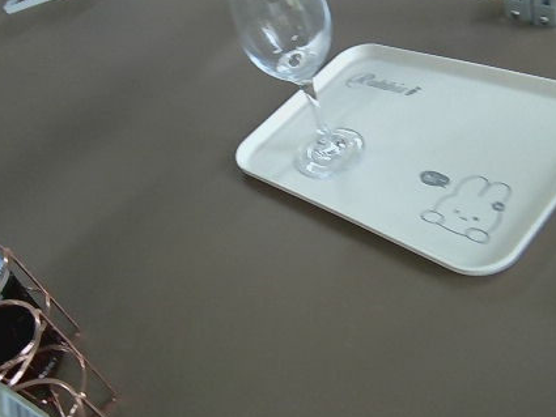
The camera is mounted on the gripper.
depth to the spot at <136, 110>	79.2 centimeters
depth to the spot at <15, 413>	30.6 centimeters
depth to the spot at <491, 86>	58.4 centimeters
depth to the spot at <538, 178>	48.8 centimeters
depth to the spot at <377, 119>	60.8 centimeters
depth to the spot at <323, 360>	43.9 centimeters
